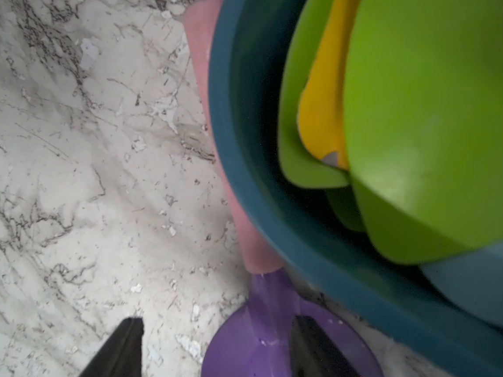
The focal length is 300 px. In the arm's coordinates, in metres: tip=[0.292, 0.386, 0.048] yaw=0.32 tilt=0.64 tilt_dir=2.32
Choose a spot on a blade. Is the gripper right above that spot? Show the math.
Blade: at (246, 364)
Spot straight below the gripper: (233, 305)
Offset right in the image: about 0.005 m
Offset up in the image: about -0.022 m
Image right, in the arm's axes = (cos(yaw), sin(yaw)) = (cos(0.32), sin(0.32)) = (0.949, 0.315)
Image up, in the arm's axes = (-sin(yaw), cos(yaw)) = (-0.315, 0.949)
Move = offset right * image right + offset up * image up = 0.005 * (0.949, 0.315) + (-0.022) * (-0.315, 0.949) = (0.012, -0.019) m
Goal = tip + move = (0.292, 0.386) + (0.012, -0.019) = (0.304, 0.367) m
Distance to move = sqrt(0.012^2 + (-0.019)^2) = 0.022 m
Lined up (within 0.02 m)? 0.022 >= 0.02, so no
